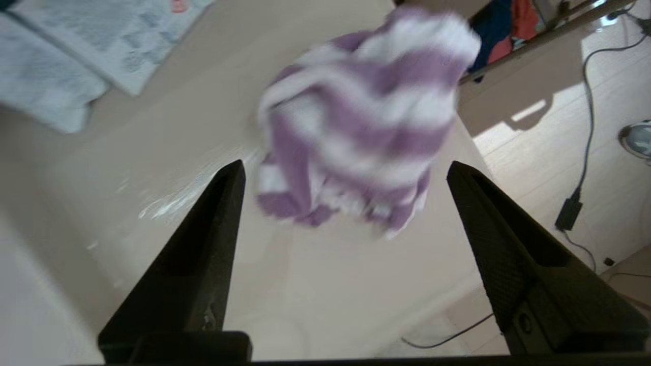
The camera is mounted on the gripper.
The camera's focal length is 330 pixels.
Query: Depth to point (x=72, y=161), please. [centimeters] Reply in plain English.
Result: It's 30.7 cm away.
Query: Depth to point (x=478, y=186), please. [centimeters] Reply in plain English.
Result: It's 10.5 cm away.
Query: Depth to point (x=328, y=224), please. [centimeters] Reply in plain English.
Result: It's 32.6 cm away.
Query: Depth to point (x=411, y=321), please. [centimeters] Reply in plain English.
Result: It's 33.5 cm away.
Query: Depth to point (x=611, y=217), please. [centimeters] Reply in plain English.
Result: It's 113.9 cm away.
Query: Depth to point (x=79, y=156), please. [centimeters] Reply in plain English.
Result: It's 30.6 cm away.
